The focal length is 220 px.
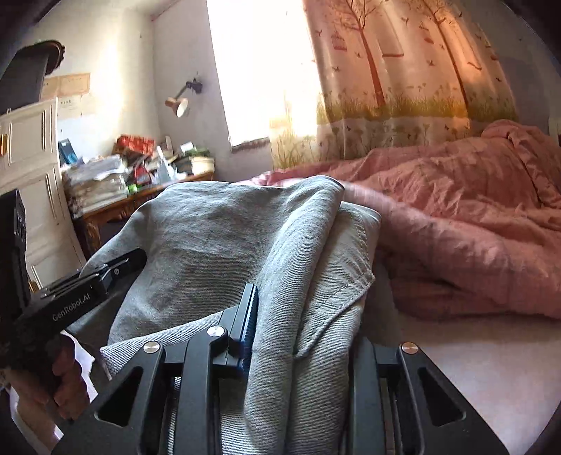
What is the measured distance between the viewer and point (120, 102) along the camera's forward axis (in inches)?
39.97

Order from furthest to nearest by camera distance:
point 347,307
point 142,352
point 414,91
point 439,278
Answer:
point 414,91 > point 439,278 > point 347,307 > point 142,352

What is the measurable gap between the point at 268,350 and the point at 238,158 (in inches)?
51.59

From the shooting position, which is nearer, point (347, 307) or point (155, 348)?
point (155, 348)

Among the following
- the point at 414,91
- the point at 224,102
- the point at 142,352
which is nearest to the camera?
the point at 142,352

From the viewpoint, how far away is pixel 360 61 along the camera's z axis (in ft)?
2.54

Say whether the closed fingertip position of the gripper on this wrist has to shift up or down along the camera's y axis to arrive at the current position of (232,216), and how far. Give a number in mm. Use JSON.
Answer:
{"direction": "up", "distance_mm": 56}

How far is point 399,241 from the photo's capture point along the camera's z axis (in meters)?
0.23

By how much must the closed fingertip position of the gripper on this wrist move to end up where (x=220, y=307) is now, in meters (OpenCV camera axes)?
(-0.045, 0.016, 0.017)

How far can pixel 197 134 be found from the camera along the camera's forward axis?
1.28m

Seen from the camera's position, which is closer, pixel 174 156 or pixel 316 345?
pixel 316 345

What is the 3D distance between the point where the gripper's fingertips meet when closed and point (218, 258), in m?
0.07

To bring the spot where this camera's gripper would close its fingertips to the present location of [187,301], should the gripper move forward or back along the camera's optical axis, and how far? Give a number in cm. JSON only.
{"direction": "forward", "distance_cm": 2.2}

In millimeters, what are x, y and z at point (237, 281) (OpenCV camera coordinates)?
(-32, 34, 157)

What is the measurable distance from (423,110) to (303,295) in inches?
42.65

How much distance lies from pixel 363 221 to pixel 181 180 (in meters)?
1.16

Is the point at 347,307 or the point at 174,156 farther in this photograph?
the point at 174,156

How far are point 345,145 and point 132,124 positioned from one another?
4.890 feet

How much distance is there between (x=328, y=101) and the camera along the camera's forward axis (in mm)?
877

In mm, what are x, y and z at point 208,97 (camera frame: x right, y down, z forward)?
(-475, -919, 1147)

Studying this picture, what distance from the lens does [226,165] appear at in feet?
4.26

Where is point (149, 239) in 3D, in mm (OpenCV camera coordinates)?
(-147, 4, 209)

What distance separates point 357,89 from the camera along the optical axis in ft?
2.72

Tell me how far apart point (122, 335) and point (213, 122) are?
1.40 meters

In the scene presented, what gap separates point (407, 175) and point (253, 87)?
3.471 feet

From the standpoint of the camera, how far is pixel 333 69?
78.9 cm

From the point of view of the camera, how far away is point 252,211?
0.671ft
